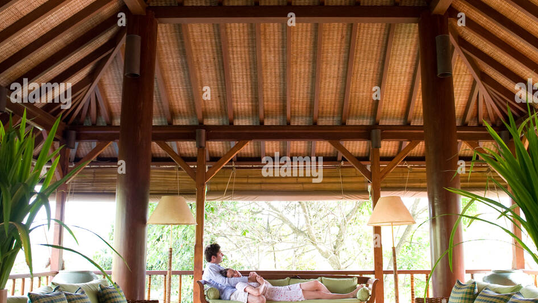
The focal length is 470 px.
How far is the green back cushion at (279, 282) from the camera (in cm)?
604.3
